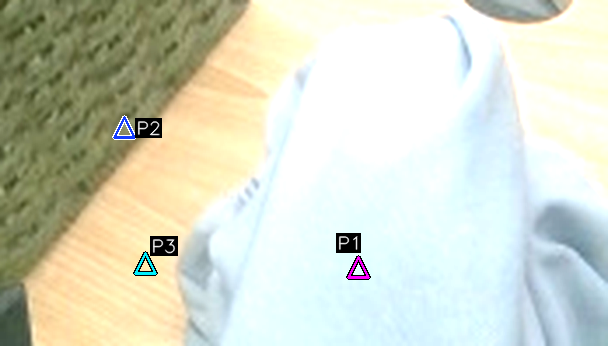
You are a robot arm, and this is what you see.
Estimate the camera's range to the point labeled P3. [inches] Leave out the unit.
9.3
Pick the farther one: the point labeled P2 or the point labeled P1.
point labeled P2
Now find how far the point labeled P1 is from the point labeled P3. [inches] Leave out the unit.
5.2
